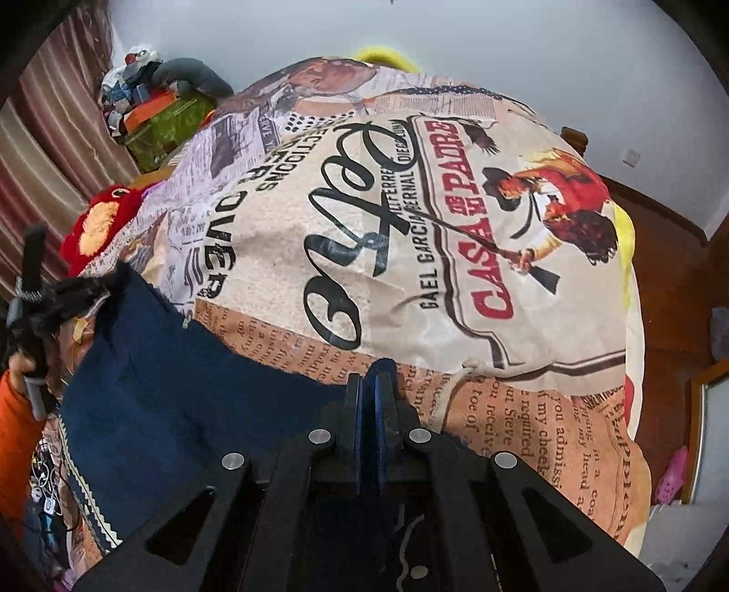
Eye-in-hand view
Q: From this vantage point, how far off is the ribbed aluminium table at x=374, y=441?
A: I can't answer that: there isn't a ribbed aluminium table in the photo.
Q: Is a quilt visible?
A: Yes
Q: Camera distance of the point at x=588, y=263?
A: 19.0 cm or so.
